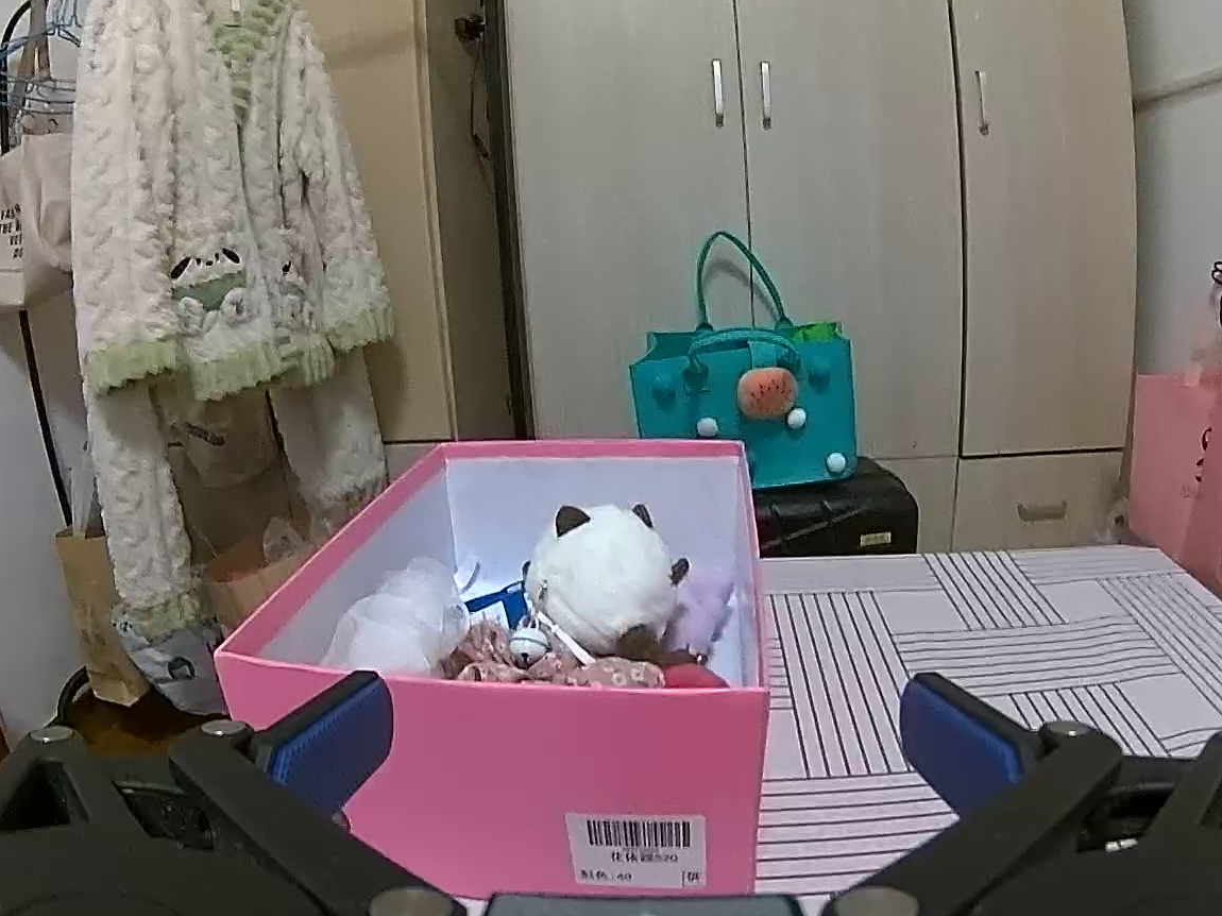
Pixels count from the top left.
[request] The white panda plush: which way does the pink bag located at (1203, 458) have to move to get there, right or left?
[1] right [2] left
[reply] 2
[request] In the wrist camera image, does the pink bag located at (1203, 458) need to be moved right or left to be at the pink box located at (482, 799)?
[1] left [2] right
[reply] 1
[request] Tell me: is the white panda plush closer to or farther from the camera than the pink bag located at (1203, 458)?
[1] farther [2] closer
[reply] 2
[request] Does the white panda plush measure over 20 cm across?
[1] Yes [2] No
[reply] 2
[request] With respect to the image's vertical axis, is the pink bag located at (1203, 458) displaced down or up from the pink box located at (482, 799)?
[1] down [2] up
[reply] 2
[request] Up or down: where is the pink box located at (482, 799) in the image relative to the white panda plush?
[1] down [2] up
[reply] 1
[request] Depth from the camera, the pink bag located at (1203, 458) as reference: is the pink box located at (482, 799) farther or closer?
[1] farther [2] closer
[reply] 2
